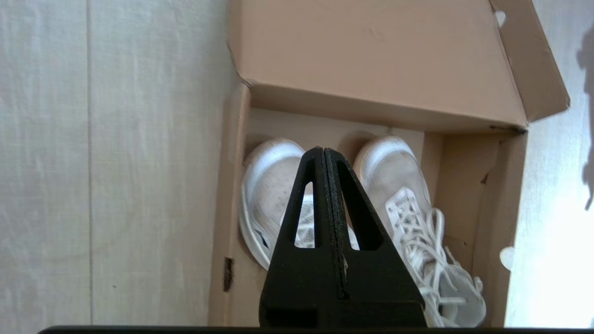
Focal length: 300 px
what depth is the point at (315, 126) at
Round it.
31 centimeters
